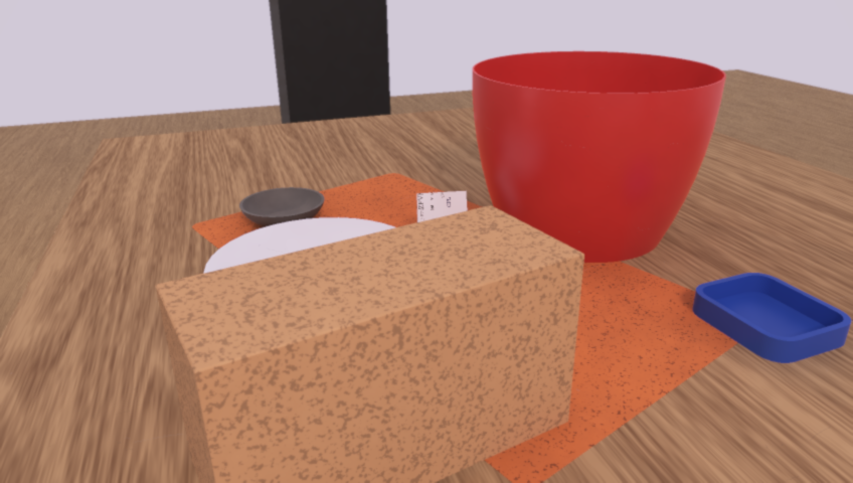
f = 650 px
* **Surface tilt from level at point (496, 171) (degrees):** 78
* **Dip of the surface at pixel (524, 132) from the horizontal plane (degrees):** 85
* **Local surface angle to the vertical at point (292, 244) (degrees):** 68
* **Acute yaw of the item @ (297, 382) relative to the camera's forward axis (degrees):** 60
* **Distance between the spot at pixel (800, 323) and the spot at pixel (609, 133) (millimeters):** 212
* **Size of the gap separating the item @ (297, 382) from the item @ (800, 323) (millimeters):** 170
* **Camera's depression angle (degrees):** 24
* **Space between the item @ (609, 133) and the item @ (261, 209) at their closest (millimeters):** 179
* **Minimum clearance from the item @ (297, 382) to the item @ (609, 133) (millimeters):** 147
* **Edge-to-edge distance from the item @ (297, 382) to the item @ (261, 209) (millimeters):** 286
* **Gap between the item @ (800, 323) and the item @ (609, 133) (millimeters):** 80
